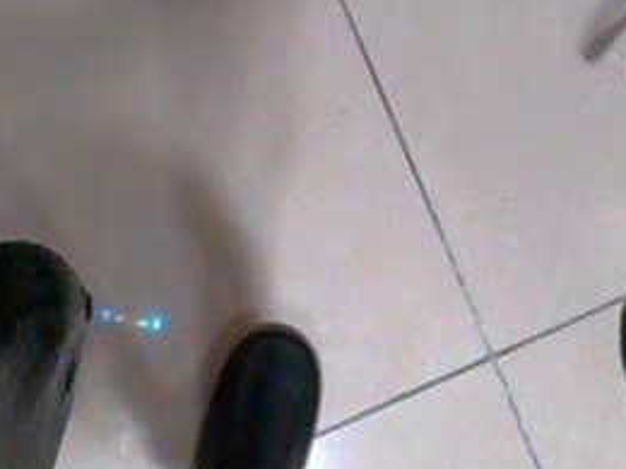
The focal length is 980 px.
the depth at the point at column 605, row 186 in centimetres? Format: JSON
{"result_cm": 64.9}
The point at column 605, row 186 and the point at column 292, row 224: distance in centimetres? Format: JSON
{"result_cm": 21.0}
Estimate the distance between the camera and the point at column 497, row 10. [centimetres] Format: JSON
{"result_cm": 62.7}
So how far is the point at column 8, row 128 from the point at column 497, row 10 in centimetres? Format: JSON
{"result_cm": 32.2}
